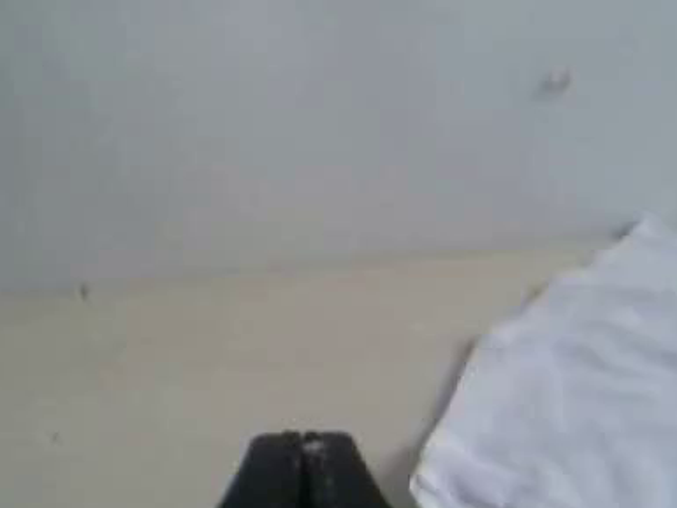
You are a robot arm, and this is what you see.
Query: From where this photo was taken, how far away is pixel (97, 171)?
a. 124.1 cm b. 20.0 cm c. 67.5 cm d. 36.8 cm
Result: c
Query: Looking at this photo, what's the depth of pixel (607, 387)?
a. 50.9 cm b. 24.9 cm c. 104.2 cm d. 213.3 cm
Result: a
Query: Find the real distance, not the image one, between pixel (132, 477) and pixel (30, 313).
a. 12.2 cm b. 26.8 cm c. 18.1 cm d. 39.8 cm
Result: b
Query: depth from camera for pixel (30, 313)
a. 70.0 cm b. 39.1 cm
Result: a
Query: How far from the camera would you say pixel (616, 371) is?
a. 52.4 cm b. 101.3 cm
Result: a
